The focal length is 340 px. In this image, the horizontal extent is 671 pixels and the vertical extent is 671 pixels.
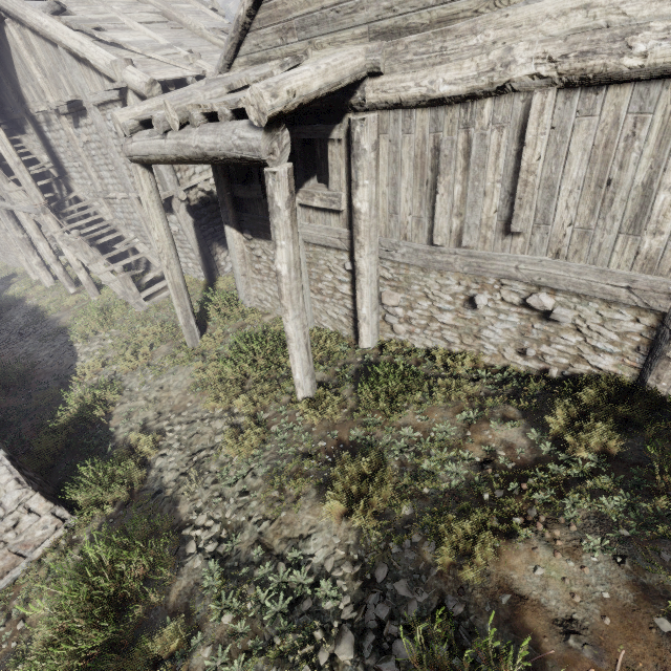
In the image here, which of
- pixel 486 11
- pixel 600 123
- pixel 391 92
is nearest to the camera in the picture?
pixel 600 123

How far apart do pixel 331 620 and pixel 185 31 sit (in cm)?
1754

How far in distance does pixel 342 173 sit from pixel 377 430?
15.8ft

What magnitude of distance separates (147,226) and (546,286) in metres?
13.5

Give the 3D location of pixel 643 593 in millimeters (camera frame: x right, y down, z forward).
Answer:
(2701, 2269, 2945)

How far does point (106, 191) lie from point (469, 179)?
14.2 m

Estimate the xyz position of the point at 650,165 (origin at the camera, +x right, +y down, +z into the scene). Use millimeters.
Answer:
(3488, -1886, 3715)

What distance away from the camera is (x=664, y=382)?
4.49 m

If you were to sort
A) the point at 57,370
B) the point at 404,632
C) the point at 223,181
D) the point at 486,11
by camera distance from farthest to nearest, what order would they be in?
the point at 57,370 > the point at 223,181 > the point at 486,11 > the point at 404,632

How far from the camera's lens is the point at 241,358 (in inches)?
338

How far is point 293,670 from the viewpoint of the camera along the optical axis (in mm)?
3287

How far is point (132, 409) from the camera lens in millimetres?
8461

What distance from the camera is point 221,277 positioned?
1272 centimetres

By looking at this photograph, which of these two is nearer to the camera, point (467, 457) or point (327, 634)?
point (327, 634)

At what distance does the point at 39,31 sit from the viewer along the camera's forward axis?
1007 cm

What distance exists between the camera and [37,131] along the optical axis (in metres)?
13.4

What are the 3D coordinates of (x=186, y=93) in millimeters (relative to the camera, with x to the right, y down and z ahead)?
(-2454, -3970, 5512)

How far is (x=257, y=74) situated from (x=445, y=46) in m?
3.56

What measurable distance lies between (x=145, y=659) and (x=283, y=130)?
6651 mm

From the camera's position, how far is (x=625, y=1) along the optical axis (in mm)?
3348

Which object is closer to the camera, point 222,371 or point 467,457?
point 467,457

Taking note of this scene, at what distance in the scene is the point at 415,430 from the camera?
17.9ft
